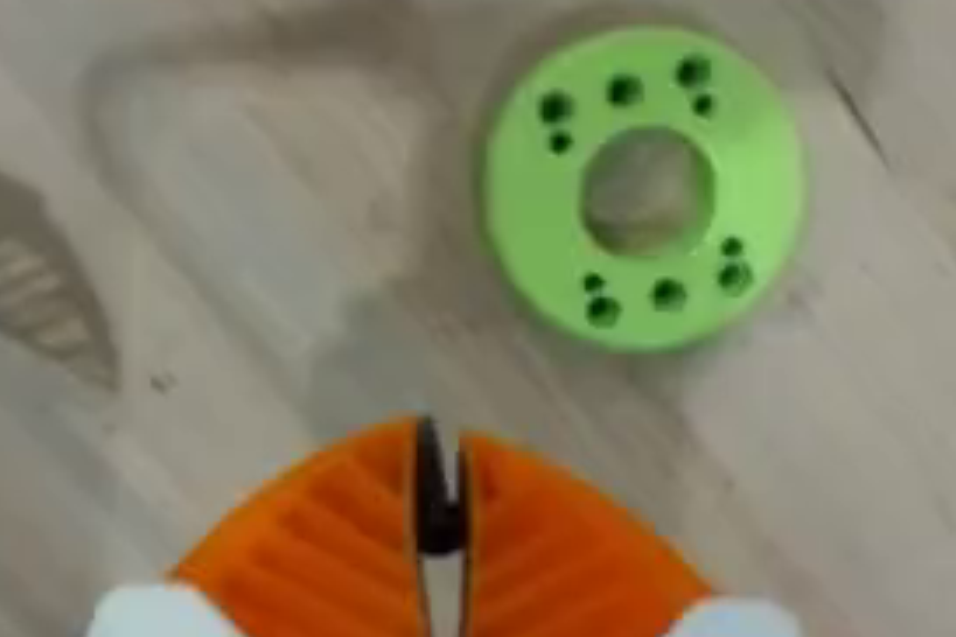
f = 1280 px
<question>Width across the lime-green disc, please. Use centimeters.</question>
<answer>approx. 8.8 cm</answer>
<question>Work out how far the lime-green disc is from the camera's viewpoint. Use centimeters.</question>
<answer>approx. 34.2 cm</answer>
